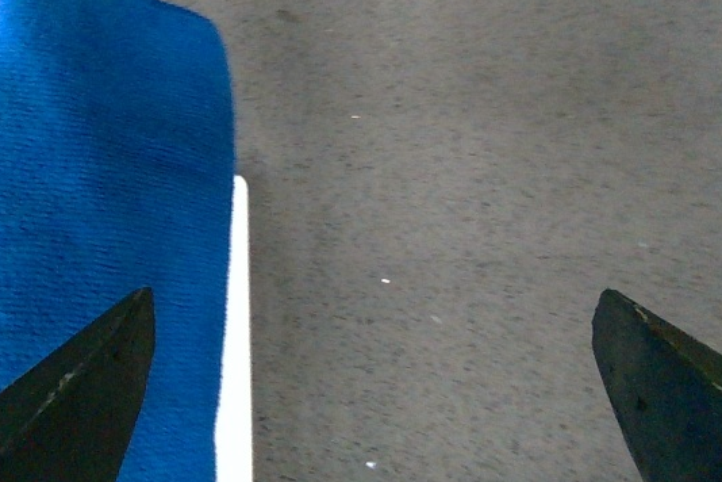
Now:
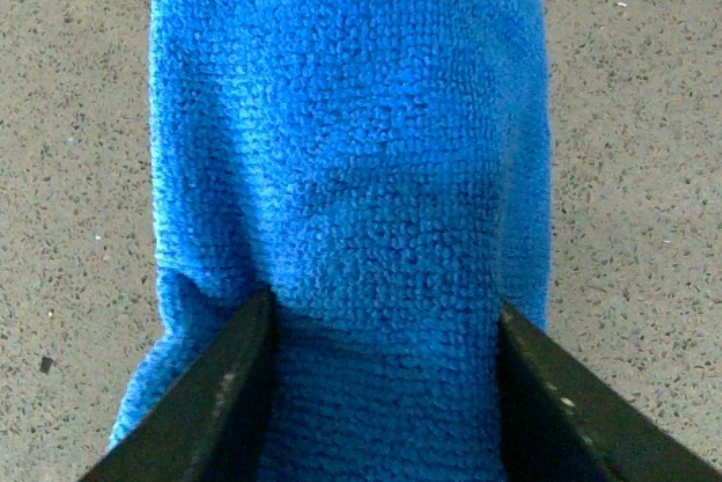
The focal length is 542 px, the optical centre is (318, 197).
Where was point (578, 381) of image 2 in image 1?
on the gripper
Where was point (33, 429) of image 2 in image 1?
out of view
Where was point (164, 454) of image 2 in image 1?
on the gripper
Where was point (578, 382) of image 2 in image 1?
on the gripper
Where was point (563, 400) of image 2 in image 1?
on the gripper
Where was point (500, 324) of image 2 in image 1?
on the gripper
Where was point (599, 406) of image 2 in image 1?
on the gripper
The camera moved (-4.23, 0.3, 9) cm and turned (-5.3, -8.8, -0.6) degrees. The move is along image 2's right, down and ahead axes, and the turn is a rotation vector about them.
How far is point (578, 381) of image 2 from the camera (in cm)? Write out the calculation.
Same point in image 1: it moves with the camera, so can't triangulate
Depth by eye ≈ 7.2 cm
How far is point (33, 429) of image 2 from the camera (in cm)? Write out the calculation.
Same point in image 1: out of view, so can't triangulate
Depth by eye ≈ 25.5 cm
